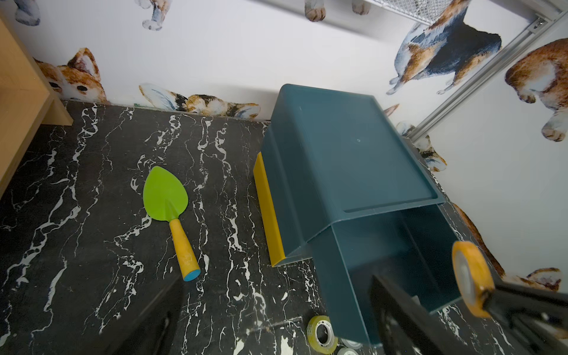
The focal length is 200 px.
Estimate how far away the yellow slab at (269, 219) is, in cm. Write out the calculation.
Physical span ≈ 19.7 cm
Endpoints: (257, 155), (278, 262)
Apparent span = √((278 - 257)² + (262 - 155)²) = 109 px
Distance from the camera = focal length × physical span / apparent span = 200 × 19.7 / 109 = 36.1 cm
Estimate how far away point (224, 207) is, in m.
0.40
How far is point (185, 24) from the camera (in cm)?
38.2
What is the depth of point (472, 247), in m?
0.20
